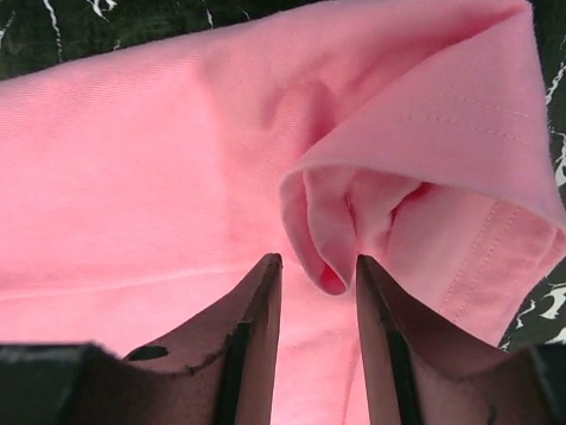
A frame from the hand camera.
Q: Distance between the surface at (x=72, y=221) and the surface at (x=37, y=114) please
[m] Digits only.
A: 0.042
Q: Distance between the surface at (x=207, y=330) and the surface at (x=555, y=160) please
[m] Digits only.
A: 0.129
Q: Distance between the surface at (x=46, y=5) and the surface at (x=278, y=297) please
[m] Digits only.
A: 0.121
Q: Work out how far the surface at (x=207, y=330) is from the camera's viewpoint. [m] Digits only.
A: 0.089
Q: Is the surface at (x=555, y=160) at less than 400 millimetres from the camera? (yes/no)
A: yes
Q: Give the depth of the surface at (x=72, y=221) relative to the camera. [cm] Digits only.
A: 18.0
